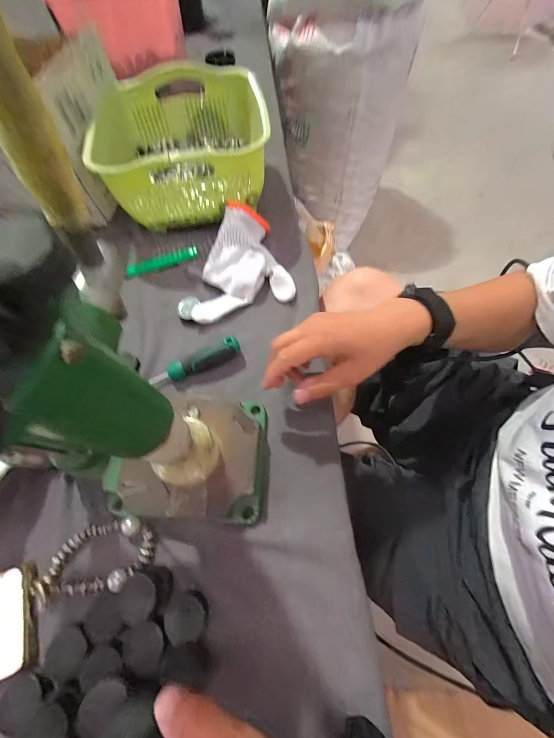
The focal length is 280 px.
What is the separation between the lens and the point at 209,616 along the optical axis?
0.229m

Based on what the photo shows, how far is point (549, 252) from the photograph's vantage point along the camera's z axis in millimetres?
1705

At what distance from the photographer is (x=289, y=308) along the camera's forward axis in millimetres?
380

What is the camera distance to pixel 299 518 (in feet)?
0.863

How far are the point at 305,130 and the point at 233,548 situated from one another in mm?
1259

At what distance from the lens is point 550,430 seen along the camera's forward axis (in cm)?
24.5

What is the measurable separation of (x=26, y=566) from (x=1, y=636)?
47 millimetres

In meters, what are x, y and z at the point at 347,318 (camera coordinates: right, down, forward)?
(0.062, -0.044, 0.248)

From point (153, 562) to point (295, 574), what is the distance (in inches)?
4.98

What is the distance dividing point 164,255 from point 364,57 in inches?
37.27

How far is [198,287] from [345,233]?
1.192m

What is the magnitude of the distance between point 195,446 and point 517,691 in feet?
1.322

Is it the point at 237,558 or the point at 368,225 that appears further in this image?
the point at 368,225

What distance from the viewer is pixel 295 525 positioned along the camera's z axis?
260 mm

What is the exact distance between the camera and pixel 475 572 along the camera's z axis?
31.4 centimetres

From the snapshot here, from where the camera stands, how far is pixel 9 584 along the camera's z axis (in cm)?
23.9

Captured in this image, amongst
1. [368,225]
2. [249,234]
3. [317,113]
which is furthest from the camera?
[368,225]

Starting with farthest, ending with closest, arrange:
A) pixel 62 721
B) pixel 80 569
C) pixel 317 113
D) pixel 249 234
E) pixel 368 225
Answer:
pixel 368 225
pixel 317 113
pixel 249 234
pixel 80 569
pixel 62 721

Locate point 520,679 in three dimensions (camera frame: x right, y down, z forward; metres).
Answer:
(0.243, 0.310, 0.278)

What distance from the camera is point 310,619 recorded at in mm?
229

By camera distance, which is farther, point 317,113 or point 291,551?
point 317,113

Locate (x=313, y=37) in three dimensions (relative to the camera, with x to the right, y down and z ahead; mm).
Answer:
(103, -944, 819)
